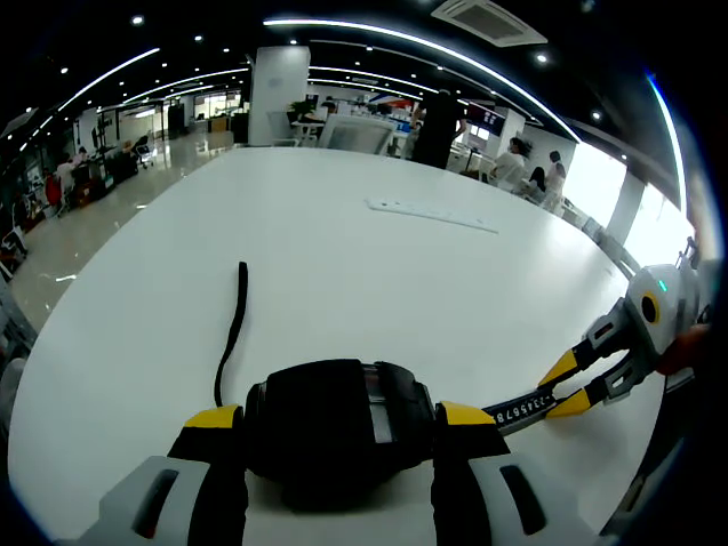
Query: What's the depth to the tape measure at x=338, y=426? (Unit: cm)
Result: 6.4 cm
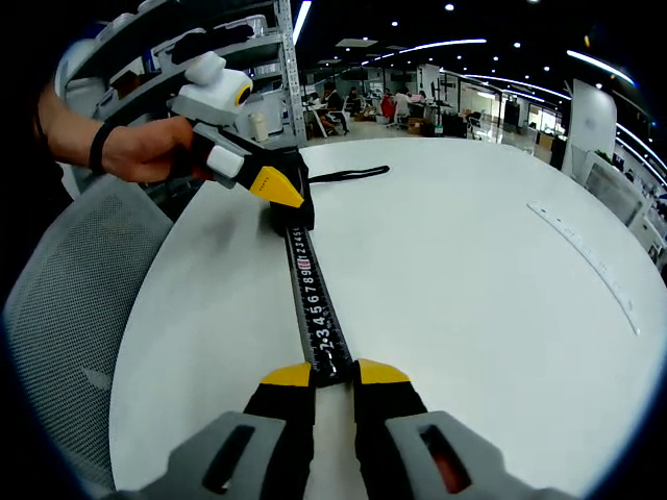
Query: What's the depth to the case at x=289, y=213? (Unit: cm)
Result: 22.9 cm
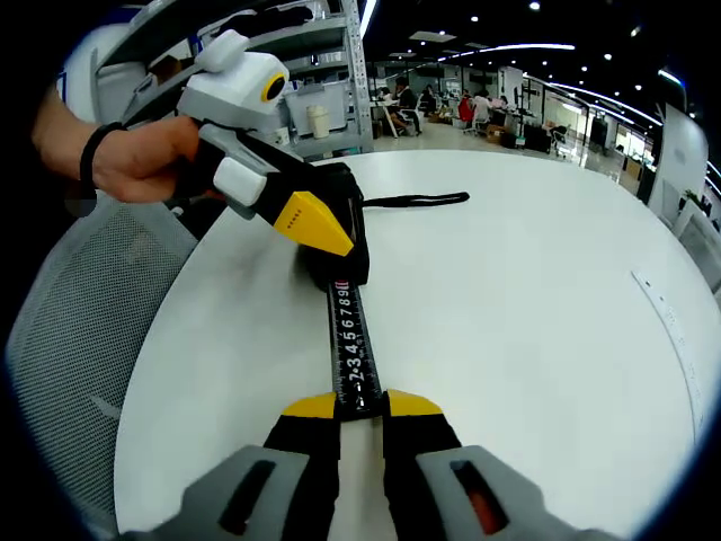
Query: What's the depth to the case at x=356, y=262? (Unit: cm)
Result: 18.2 cm
